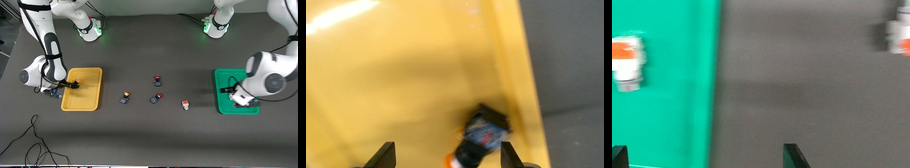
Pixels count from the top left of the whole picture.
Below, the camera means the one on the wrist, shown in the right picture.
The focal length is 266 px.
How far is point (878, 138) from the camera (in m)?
0.36
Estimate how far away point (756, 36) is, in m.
0.32
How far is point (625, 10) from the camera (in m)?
0.31
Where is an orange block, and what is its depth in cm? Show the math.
Location: (623, 59)
Edge pixels: (622, 36), (625, 91)
Apparent size = √((625 - 622)² + (91 - 36)²) = 55 px
Physical size ≈ 6.6 cm
Depth = focal length × physical size / apparent size = 266 × 6.6 / 55 = 31.9 cm
